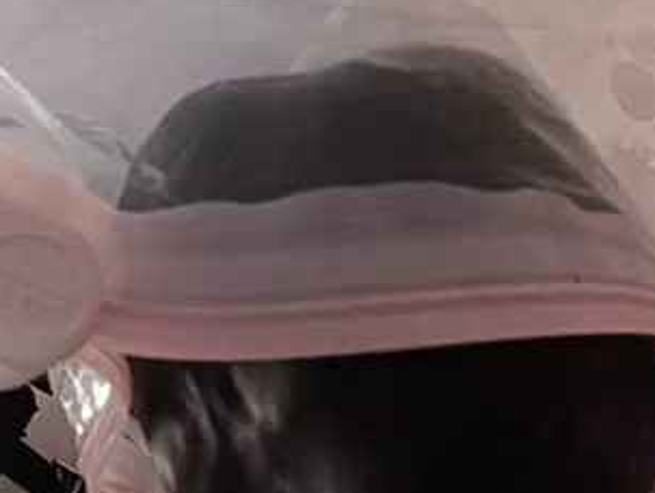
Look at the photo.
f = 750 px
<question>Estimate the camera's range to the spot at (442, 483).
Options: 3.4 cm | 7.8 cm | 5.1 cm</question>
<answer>7.8 cm</answer>
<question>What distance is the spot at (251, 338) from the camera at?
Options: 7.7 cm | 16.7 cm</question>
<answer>7.7 cm</answer>
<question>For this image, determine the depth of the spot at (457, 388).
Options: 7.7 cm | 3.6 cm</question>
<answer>7.7 cm</answer>
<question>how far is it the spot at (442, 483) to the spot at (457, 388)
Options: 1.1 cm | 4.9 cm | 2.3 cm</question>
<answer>1.1 cm</answer>
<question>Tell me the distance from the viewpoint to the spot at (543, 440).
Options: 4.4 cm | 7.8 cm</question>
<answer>7.8 cm</answer>
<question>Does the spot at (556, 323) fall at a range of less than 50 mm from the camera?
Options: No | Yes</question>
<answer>No</answer>
